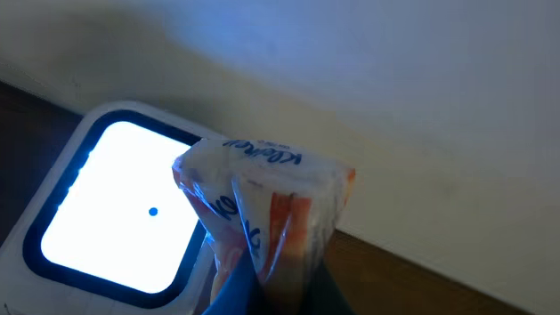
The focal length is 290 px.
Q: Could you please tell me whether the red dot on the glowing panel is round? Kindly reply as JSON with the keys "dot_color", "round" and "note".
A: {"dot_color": "blue", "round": true, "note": "The dot on the glowing panel is blue, not red."}
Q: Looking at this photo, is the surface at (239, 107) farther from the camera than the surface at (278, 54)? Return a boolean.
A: true
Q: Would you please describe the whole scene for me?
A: A small printed plastic packet is held in front of the camera, partly overlapping a device with a brightly glowing panel. Behind them are a dark brown surface and a plain pale surface, and the lighting is dim apart from the glow.
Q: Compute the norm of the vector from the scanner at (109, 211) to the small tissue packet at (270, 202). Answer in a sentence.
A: It comes to 103 millimetres.
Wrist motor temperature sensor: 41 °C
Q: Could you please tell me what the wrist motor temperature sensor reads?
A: It reads 41 °C.
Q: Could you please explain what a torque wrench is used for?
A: A torque wrench is used to tighten nuts and bolts to a specific torque.
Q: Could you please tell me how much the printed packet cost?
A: I'm afraid I can't tell the packet's price from a photo.
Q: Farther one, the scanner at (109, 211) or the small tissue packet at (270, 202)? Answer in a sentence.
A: The scanner is more distant.
